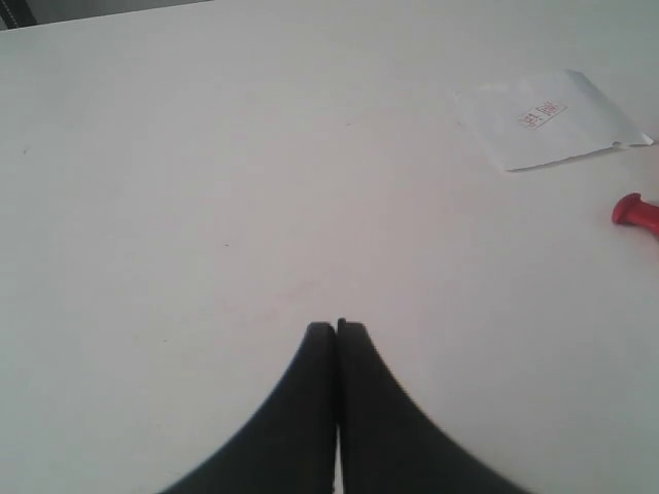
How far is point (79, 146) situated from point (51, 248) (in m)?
0.127

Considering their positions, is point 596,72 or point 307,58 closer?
point 596,72

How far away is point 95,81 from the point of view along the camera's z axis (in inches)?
20.80

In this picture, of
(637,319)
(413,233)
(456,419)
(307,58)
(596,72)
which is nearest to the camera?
(456,419)

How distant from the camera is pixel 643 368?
9.33 inches

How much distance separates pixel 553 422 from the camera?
0.223 metres

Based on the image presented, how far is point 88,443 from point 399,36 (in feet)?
1.523

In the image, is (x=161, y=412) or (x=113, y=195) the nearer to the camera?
(x=161, y=412)

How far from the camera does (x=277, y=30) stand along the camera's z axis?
1.922 feet

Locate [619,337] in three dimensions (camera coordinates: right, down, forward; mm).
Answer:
(143, 55, 250)

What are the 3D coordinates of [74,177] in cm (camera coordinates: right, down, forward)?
(-19.9, -3.7, 40.2)

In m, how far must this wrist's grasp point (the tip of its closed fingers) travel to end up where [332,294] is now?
0.169

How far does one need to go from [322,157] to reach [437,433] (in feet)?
1.069

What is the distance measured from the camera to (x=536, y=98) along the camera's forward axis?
0.417 m

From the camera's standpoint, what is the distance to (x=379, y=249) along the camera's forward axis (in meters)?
0.310

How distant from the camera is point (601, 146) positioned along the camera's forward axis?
0.359 meters

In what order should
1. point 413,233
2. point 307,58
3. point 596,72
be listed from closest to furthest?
point 413,233, point 596,72, point 307,58

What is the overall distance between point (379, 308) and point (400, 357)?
0.105 feet

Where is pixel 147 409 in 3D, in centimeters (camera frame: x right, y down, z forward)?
(-8.8, 9.0, 24.9)

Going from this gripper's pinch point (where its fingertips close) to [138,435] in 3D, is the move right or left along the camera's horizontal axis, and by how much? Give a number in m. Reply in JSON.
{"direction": "left", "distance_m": 0.090}

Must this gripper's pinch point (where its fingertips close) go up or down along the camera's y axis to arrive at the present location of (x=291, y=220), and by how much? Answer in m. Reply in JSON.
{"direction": "up", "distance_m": 0.034}

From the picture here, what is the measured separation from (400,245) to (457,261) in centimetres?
3.6

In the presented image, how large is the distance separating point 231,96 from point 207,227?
0.607ft

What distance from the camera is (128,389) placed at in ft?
0.846

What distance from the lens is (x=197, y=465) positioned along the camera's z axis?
0.742 ft

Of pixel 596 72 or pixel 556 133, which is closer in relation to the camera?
pixel 556 133

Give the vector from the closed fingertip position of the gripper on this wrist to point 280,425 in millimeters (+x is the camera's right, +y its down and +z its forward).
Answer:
(-9, -2, -45)
